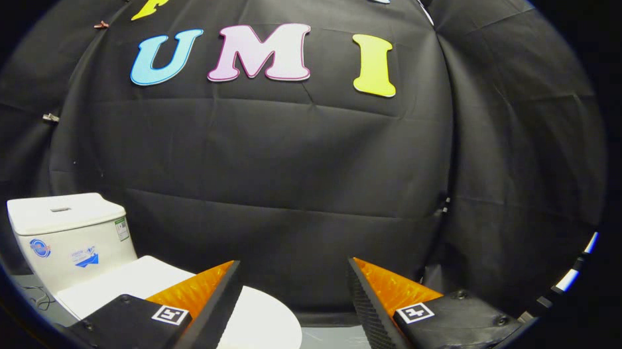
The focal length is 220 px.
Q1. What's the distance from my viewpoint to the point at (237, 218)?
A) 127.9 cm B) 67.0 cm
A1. B

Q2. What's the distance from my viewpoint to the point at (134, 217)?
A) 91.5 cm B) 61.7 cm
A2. B

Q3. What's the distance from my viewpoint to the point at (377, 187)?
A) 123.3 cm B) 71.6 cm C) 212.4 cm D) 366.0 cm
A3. B

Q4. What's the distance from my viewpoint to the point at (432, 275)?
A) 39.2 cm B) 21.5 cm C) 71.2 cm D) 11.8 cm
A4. C

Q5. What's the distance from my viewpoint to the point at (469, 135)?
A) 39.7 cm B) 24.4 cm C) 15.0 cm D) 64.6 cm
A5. D

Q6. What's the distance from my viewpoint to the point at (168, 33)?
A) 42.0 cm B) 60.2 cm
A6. B

